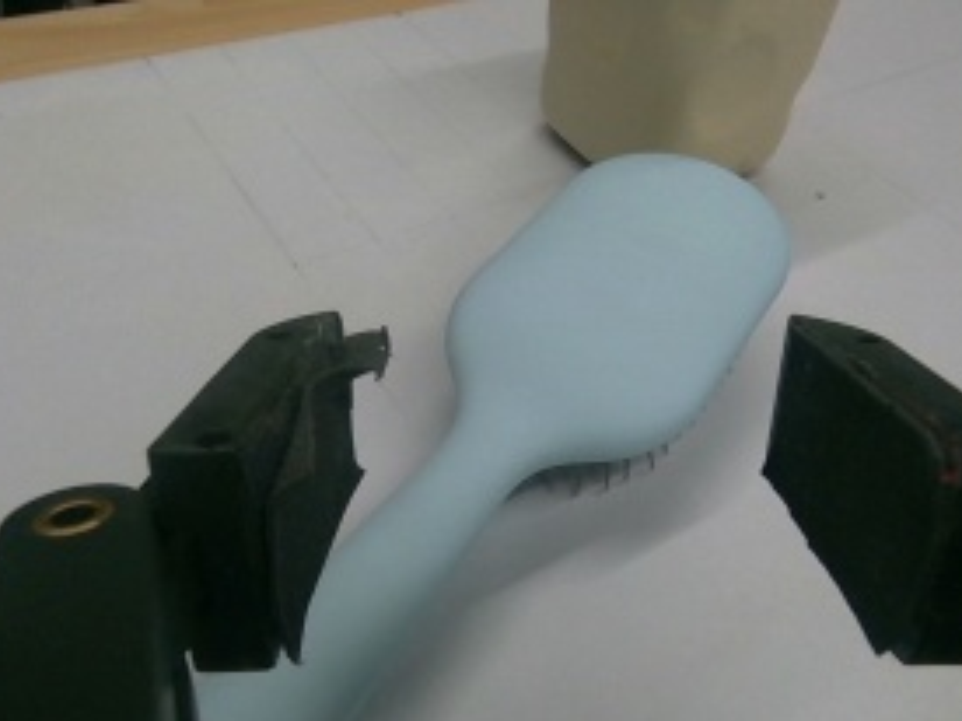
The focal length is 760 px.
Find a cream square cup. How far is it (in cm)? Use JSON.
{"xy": [683, 68], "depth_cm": 24.4}
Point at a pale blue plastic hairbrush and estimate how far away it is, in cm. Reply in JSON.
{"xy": [606, 323], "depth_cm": 19.2}
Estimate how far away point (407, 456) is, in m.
0.208
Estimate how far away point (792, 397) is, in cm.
10.4
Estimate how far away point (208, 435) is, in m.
0.077
